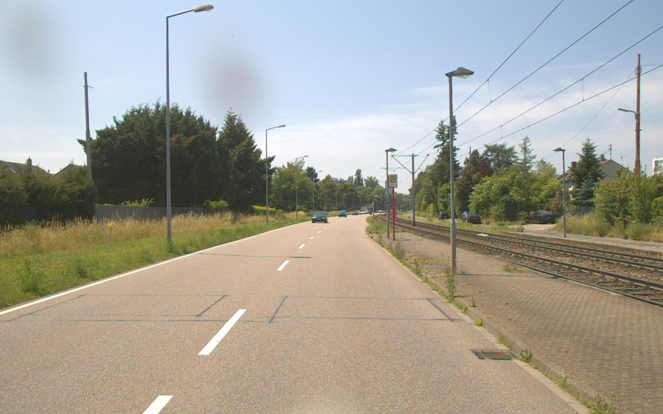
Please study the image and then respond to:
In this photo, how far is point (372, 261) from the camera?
727 inches

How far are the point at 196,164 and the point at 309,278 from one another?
4458 centimetres

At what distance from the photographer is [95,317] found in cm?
865

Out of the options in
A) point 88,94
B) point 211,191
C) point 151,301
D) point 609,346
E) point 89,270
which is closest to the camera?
point 609,346

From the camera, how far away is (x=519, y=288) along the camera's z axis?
11.0 metres

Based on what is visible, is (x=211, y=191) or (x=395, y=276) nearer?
(x=395, y=276)

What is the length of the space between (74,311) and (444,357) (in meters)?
5.87

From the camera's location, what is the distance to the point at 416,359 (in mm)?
6374

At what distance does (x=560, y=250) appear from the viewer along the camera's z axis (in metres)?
23.5

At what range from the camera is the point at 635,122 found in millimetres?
39958

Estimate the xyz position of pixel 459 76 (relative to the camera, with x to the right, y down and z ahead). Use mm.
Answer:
(3004, -2909, 13933)

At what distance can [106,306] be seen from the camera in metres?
9.63

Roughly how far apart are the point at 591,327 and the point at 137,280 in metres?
9.52

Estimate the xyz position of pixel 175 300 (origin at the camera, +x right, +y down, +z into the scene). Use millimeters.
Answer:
(-2664, 1524, 10283)

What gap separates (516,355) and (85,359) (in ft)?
15.4

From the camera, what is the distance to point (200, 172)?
5724cm

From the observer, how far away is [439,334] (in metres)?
7.70

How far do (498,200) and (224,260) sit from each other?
187ft

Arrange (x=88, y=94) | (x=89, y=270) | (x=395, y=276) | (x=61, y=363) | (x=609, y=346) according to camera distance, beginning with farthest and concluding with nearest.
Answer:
(x=88, y=94), (x=395, y=276), (x=89, y=270), (x=609, y=346), (x=61, y=363)

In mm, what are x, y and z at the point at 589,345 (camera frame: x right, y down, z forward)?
(2847, 1456, 6559)

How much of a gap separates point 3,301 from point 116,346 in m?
3.99

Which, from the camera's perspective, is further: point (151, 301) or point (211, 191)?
point (211, 191)

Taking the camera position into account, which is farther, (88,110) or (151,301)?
(88,110)
